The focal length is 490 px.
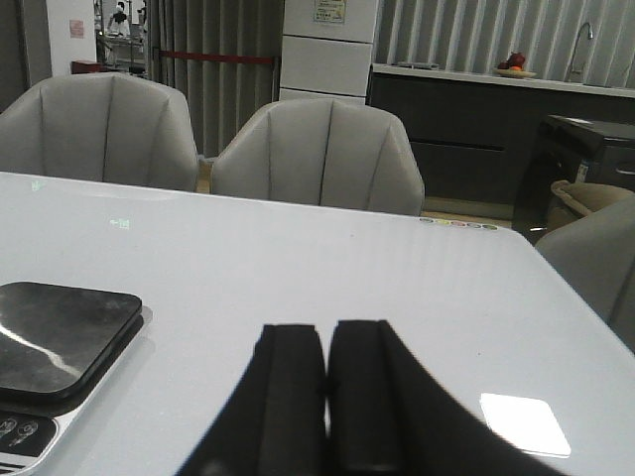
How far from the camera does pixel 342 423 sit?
0.084 meters

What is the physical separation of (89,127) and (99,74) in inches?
5.37

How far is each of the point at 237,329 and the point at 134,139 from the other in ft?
2.711

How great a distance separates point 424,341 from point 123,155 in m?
0.934

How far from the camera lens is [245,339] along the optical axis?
1.562ft

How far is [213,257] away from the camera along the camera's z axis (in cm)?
64.6

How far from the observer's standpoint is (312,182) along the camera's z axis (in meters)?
1.186

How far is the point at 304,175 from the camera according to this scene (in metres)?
1.180

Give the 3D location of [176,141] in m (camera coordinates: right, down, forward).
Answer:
(-0.313, -0.193, 1.108)

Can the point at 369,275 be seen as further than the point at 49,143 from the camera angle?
No

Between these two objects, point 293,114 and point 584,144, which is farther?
point 584,144

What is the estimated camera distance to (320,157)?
1.184 meters

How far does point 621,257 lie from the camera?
74.2 cm

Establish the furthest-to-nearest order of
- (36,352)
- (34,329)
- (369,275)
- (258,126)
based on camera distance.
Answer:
1. (258,126)
2. (369,275)
3. (34,329)
4. (36,352)

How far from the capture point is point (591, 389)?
1.489 feet

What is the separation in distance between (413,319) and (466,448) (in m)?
0.484

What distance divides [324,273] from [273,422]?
1.812 feet

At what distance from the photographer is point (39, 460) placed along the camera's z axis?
0.961 ft

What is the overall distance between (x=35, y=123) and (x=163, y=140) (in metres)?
0.297

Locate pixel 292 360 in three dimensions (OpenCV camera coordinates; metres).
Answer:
(-0.005, 0.028, 0.102)

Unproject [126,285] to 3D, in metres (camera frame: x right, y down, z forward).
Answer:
(-0.213, 0.066, 0.556)

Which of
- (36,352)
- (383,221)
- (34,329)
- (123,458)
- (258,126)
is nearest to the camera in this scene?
(123,458)

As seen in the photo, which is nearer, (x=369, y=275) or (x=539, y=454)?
(x=539, y=454)
